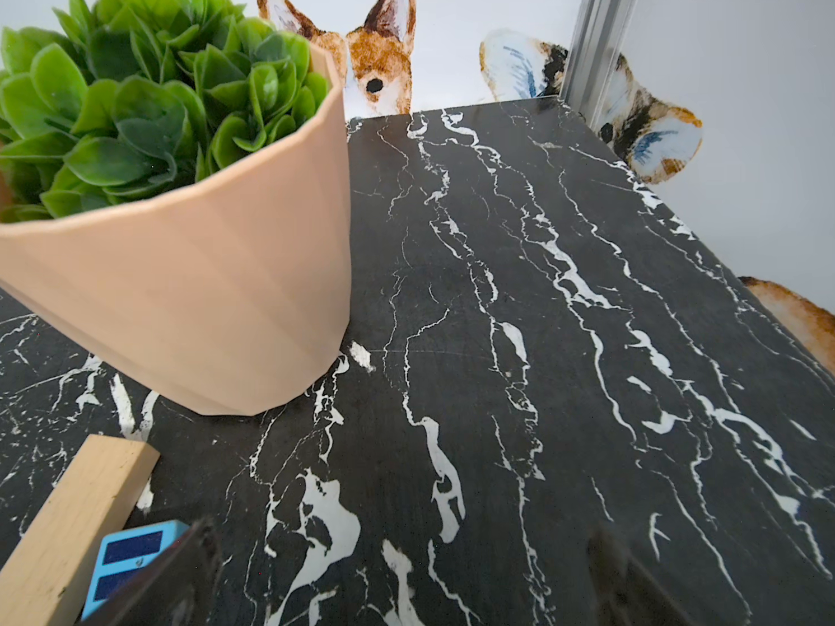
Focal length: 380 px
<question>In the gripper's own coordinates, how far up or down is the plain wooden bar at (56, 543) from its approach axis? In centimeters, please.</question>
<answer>4.8 centimeters down</answer>
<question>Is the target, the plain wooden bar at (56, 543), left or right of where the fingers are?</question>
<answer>left</answer>
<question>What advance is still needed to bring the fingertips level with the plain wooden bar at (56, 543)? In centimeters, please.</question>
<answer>3.2 centimeters</answer>
